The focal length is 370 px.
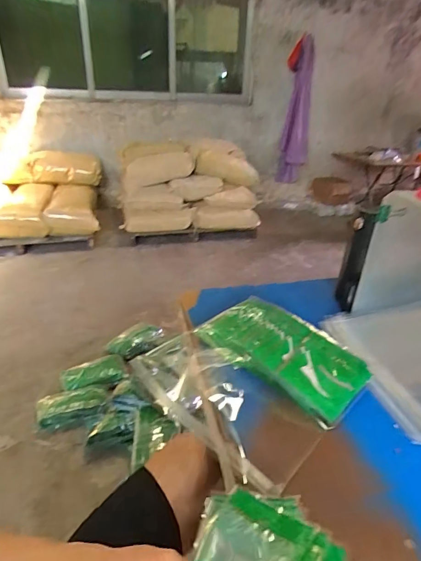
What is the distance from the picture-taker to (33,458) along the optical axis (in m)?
1.320

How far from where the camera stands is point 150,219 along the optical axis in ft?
9.180

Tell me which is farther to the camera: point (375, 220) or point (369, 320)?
point (369, 320)

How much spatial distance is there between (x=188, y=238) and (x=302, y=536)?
2.619 meters

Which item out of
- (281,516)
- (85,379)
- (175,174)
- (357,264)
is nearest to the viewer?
(281,516)

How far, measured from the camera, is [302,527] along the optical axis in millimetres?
377

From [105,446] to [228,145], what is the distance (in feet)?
6.495

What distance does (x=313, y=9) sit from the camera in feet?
6.832

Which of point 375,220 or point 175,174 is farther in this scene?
point 175,174

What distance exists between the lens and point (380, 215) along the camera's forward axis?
658 mm

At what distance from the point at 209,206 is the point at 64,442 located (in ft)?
6.145

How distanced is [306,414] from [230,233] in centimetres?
234.2

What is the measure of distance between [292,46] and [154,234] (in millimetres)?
1577

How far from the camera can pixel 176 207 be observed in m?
2.750

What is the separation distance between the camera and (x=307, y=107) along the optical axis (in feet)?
8.003

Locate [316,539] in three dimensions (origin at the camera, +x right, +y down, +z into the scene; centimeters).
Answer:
(10.4, 25.4, 35.9)

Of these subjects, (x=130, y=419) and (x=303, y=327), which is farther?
(x=130, y=419)

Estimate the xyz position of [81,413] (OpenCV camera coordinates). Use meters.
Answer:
(-0.495, 0.511, 1.408)

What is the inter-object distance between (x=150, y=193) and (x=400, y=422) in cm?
241.2

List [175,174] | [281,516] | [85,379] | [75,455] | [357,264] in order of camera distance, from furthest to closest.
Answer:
[175,174] → [85,379] → [75,455] → [357,264] → [281,516]

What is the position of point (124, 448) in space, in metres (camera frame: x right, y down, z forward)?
(-0.306, 0.594, 1.295)

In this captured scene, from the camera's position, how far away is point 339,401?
558 mm

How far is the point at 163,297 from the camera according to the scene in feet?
7.357
